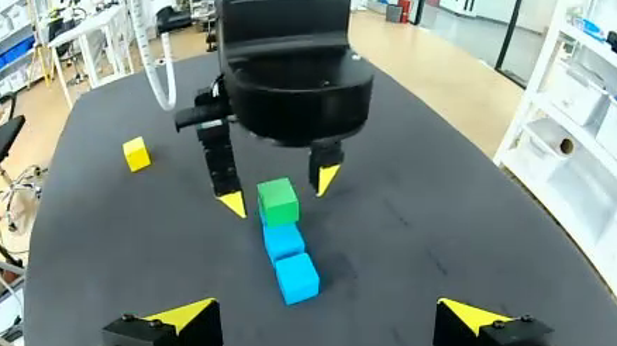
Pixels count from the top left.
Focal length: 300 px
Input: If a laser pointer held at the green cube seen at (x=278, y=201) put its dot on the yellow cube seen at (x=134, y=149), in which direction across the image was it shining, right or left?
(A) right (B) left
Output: B
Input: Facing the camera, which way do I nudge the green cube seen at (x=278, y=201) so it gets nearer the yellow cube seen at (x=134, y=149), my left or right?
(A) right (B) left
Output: A
